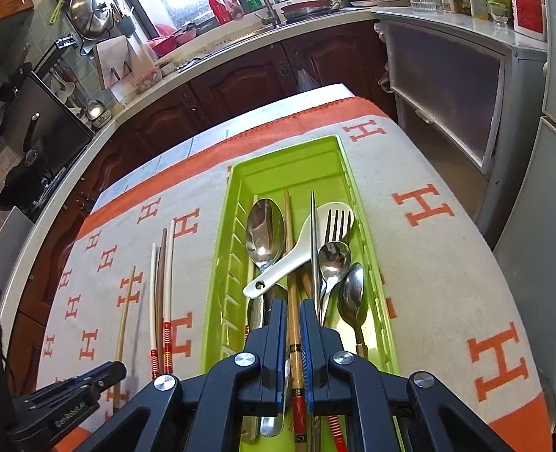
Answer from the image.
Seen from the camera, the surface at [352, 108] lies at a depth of 36.6 cm.
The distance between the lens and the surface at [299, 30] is 72.2 cm.
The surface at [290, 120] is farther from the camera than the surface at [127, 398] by 21.2 cm.
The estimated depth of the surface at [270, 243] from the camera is 22.2 cm.
